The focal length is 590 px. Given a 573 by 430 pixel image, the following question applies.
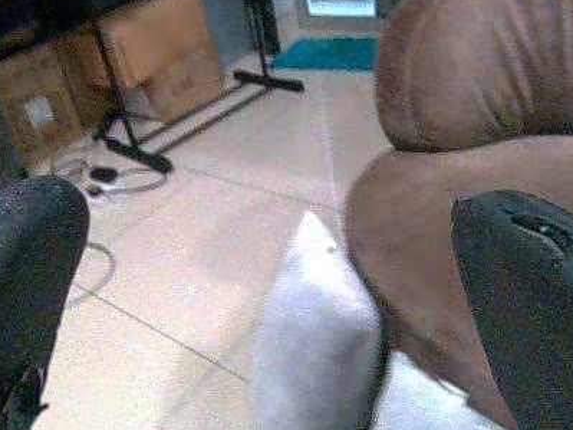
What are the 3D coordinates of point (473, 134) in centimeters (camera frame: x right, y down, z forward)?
(31.4, -13.8, 101.6)

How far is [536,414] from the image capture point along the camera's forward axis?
9.0cm

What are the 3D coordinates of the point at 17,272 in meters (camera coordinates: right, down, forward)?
(-0.034, 0.007, 0.071)

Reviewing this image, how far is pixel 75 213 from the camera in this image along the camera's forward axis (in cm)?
9.6

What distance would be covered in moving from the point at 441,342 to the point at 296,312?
0.198 metres

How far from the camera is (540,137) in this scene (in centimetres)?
102.6

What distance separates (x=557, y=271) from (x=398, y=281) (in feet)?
2.408

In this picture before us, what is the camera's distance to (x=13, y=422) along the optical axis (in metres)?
0.074

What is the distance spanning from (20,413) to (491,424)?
69.8 centimetres

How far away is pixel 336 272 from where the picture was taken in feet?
2.741

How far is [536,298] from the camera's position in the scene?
8.4 cm

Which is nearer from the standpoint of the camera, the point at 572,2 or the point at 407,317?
the point at 407,317

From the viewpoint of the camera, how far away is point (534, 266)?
0.274 ft

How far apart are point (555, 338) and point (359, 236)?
81.9 cm

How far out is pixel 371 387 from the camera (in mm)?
813

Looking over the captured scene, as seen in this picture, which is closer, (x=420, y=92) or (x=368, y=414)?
(x=368, y=414)

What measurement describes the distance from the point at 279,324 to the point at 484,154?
442 mm

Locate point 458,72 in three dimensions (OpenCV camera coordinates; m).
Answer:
(0.280, -0.233, 0.968)

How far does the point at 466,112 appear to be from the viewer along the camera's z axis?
0.995 metres

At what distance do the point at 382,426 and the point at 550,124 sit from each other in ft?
1.953
